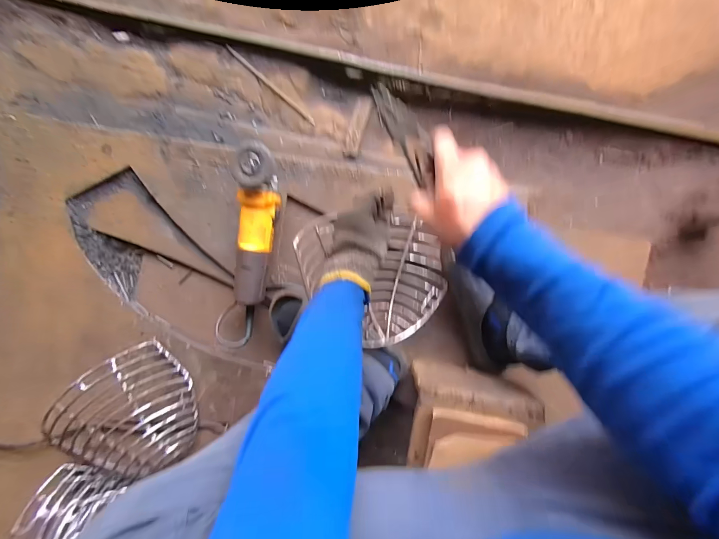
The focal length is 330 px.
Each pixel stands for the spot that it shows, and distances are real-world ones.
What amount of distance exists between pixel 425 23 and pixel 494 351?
63.2 cm

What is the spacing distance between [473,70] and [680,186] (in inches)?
17.12

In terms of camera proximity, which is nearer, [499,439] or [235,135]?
[499,439]

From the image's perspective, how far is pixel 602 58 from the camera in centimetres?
63.9

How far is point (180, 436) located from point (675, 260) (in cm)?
99.2

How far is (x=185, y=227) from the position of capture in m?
0.64

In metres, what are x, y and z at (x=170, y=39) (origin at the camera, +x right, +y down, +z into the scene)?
(-0.371, -0.453, 0.652)

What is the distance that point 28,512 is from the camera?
22.95 inches

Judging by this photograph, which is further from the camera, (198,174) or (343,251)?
(198,174)

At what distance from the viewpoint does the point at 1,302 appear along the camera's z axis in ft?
2.09

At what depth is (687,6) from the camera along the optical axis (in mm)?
614

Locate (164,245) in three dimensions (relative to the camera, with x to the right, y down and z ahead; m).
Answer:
(-0.376, -0.046, 0.639)

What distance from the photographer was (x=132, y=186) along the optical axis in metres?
0.63

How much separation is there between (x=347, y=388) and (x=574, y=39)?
766mm

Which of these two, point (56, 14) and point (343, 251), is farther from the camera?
point (56, 14)

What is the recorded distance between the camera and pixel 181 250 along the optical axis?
64.3 cm

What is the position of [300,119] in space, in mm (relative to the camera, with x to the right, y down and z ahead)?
(-115, -292, 645)

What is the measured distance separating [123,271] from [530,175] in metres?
0.82

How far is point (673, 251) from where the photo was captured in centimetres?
62.7

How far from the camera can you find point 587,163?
633mm

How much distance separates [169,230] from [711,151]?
39.80 inches
